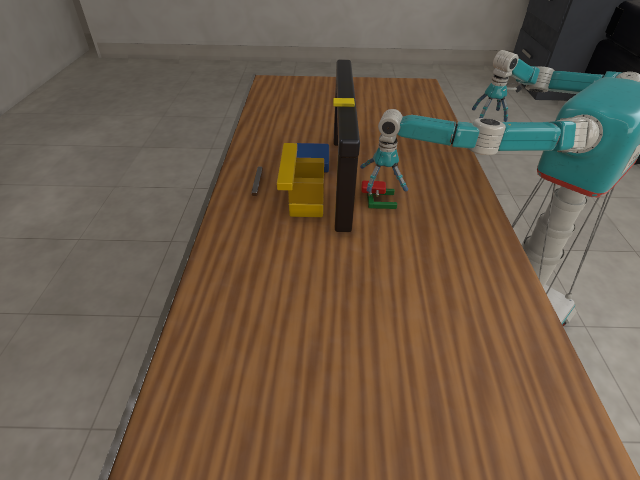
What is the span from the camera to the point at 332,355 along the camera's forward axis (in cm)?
104.2

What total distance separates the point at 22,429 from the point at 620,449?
2145 millimetres

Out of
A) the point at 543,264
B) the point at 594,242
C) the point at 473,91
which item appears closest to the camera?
the point at 543,264

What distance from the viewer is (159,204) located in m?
2.939

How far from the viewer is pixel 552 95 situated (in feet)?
14.230

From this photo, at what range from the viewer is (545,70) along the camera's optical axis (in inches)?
67.50

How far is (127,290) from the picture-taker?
233.8 centimetres

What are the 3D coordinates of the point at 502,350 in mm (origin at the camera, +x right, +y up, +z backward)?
(473, -287, -1060)

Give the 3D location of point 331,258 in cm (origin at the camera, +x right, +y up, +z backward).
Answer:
(3.7, -5.9, -130.3)

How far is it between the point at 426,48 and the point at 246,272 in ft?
15.636

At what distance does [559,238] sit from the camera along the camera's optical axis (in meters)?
1.746

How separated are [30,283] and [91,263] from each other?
1.077ft

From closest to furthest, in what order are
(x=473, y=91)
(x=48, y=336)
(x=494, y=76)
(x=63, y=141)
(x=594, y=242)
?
(x=494, y=76), (x=48, y=336), (x=594, y=242), (x=63, y=141), (x=473, y=91)

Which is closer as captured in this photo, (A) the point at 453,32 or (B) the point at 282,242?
(B) the point at 282,242

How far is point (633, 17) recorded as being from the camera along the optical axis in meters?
3.575

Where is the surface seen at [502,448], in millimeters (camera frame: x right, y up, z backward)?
(393, -448, -879)

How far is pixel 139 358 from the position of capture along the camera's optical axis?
2.016 meters

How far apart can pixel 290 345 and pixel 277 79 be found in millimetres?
1824

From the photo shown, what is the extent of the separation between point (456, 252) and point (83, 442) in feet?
5.567

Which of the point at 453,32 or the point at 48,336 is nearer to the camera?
the point at 48,336

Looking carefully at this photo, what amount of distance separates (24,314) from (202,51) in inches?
157.31

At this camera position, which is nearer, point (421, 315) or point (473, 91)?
point (421, 315)

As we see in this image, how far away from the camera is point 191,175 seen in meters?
3.221
